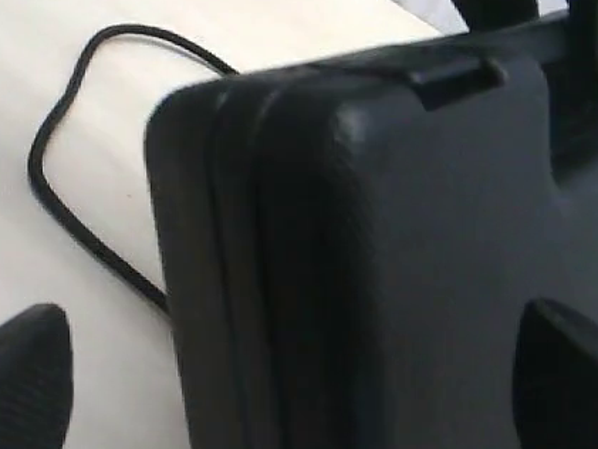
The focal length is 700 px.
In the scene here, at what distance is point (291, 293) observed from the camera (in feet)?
0.402

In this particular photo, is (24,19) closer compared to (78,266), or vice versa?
(78,266)

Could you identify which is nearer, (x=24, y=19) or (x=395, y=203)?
(x=395, y=203)

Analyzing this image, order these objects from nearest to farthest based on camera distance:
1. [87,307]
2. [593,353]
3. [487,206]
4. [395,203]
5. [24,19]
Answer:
[593,353] → [395,203] → [487,206] → [87,307] → [24,19]

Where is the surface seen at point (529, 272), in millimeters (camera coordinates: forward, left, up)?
(165, -53, -11)

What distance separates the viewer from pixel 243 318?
0.434 ft

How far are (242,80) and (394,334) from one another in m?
0.055

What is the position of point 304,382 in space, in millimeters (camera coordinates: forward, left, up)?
(127, -1, -28)

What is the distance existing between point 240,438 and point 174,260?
3.9 cm

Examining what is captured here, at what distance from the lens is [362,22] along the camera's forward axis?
1.991 feet

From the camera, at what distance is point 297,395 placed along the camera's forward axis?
12.9 cm

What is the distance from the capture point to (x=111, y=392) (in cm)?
28.2

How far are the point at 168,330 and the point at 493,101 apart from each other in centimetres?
20.9

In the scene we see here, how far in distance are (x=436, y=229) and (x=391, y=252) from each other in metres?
0.015

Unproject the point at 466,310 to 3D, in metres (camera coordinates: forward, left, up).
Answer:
(0.143, -0.034, -0.017)

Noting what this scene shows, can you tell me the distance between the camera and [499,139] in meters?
0.147

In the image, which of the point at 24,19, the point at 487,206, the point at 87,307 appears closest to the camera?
the point at 487,206

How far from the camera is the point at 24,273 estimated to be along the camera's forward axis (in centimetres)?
29.9

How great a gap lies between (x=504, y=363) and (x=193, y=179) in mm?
82

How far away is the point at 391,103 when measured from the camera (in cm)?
11.9

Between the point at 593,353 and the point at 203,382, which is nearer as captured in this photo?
the point at 593,353

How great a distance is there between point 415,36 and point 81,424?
1.559 ft

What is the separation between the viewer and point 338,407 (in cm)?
12.5
